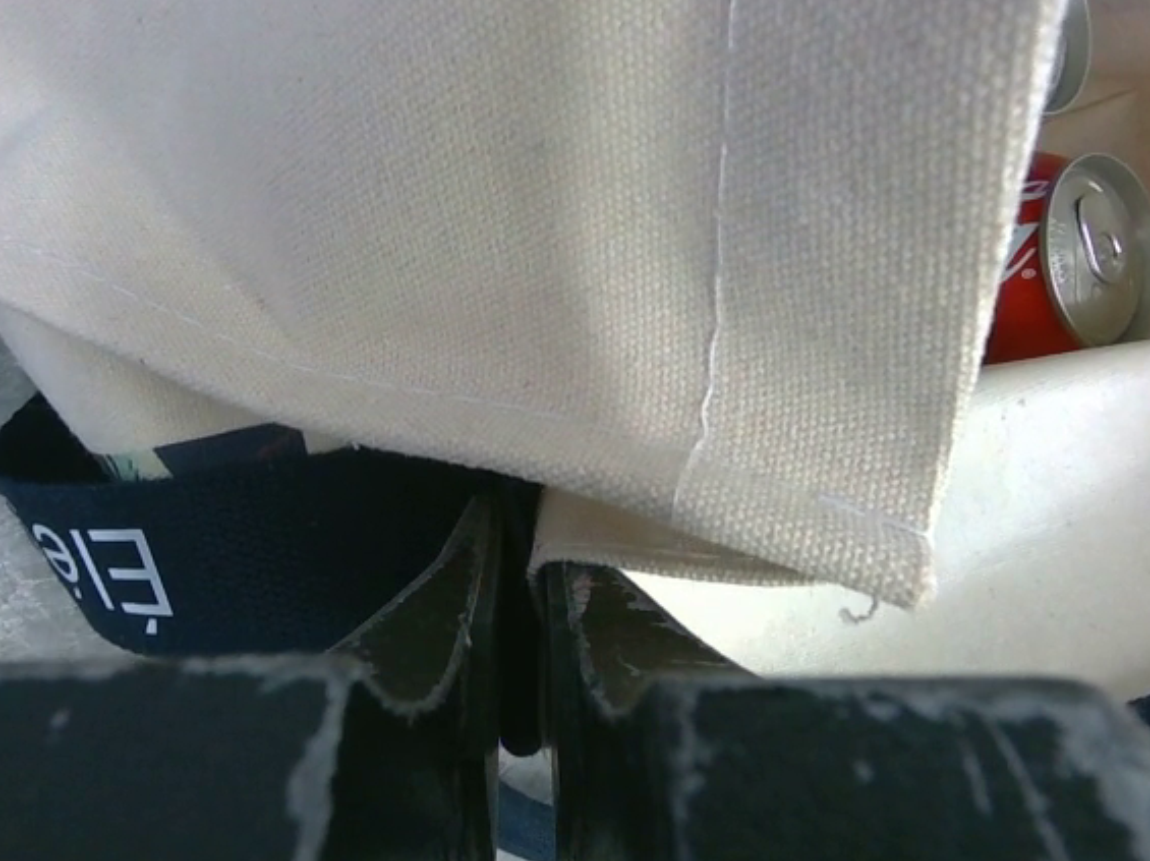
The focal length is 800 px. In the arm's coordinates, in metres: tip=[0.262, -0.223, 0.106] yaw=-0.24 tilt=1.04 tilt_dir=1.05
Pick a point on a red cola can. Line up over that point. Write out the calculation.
Red cola can: pixel (1083, 277)
Where the gripper would land: (525, 511)
Error right in the image ~ 0.149 m
Error up in the image ~ 0.057 m
Image right, in the arm's axes = (cos(yaw), sin(yaw)) = (cos(-0.24), sin(-0.24)) = (0.971, -0.238)
Image up, in the arm's axes = (-sin(yaw), cos(yaw)) = (0.238, 0.971)
Move = error right * image right + error up * image up = 0.149 * (0.971, -0.238) + 0.057 * (0.238, 0.971) = (0.158, 0.020) m
New position = tip + move = (0.262, -0.223) + (0.158, 0.020) = (0.420, -0.203) m
Length of the move = sqrt(0.158**2 + 0.020**2) = 0.159 m
Lined up to begin with (within 0.02 m)? 0.159 >= 0.02, so no
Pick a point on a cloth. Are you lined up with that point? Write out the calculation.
Cloth: pixel (621, 216)
Where the gripper would land: (525, 511)
Error right in the image ~ -0.019 m (measured parallel to the ground, though from here the point appears right of the landing spot)
Error up in the image ~ 0.032 m
Image right, in the arm's axes = (cos(yaw), sin(yaw)) = (cos(-0.24), sin(-0.24)) = (0.971, -0.238)
Image up, in the arm's axes = (-sin(yaw), cos(yaw)) = (0.238, 0.971)
Move = error right * image right + error up * image up = -0.019 * (0.971, -0.238) + 0.032 * (0.238, 0.971) = (-0.011, 0.036) m
New position = tip + move = (0.262, -0.223) + (-0.011, 0.036) = (0.251, -0.187) m
Length of the move = sqrt((-0.011)**2 + 0.036**2) = 0.038 m
Lined up (within 0.02 m)? 0.038 >= 0.02, so no
